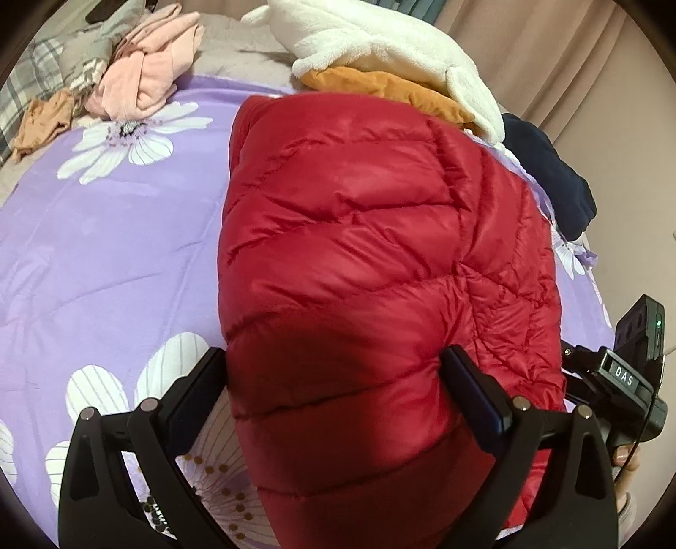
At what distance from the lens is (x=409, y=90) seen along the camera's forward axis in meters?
0.30

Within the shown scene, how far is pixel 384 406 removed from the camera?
0.07 m

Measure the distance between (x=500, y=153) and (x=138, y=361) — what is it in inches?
21.56

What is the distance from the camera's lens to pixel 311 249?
0.08 m

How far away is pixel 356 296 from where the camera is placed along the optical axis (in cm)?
8.3

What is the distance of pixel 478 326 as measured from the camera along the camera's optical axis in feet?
0.34

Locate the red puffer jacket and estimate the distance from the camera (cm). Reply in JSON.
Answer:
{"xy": [372, 262], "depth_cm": 8.4}

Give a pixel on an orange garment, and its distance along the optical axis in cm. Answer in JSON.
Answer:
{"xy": [380, 82], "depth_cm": 29.4}

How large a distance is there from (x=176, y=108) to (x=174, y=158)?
152 mm

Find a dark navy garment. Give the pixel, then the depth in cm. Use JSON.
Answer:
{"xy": [549, 168], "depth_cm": 36.6}

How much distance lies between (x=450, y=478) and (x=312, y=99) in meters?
0.17

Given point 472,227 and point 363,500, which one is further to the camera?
point 472,227

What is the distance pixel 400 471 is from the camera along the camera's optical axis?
71mm

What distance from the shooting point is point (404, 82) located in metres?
0.30

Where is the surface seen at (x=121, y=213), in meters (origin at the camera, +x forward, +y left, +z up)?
(0.186, 0.220, 0.069)

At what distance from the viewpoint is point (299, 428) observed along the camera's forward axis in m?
0.08

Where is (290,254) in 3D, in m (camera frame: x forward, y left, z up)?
(0.083, 0.016, 0.009)

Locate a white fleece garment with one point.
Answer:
[380, 38]

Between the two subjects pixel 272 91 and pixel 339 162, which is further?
pixel 272 91

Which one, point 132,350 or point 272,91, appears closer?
point 132,350

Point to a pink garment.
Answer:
[148,76]

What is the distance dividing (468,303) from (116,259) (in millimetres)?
262
